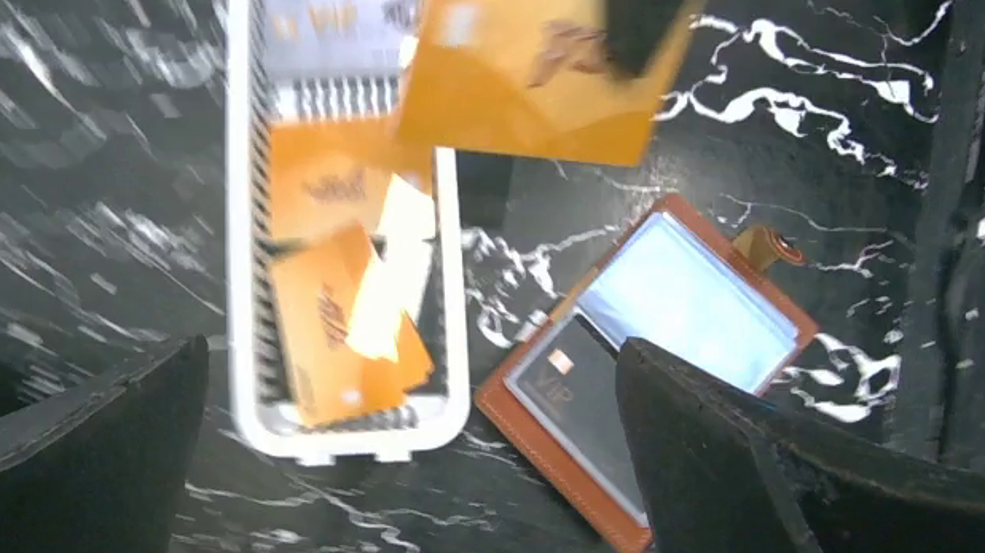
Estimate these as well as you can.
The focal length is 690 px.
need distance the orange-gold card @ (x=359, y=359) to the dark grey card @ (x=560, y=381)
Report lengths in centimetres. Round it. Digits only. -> 9
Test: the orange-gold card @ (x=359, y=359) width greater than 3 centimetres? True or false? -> True.
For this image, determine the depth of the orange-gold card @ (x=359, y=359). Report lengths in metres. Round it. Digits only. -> 0.30
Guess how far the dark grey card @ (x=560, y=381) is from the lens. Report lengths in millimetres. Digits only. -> 305
